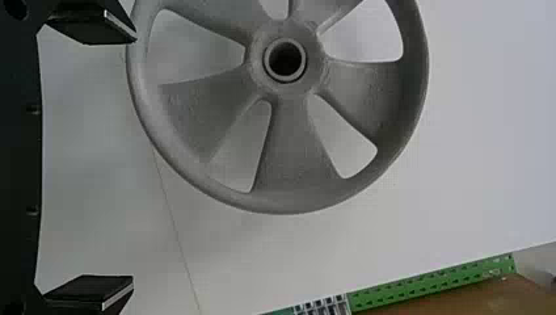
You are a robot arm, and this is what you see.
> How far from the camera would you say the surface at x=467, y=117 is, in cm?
Approx. 37.0cm
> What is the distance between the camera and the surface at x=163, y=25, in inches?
Approx. 14.7in
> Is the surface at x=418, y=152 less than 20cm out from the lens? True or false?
False
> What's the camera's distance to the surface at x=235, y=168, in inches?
Approx. 15.0in
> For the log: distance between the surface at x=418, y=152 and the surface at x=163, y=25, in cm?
Approx. 37.9cm
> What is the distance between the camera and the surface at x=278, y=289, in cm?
Approx. 38.9cm
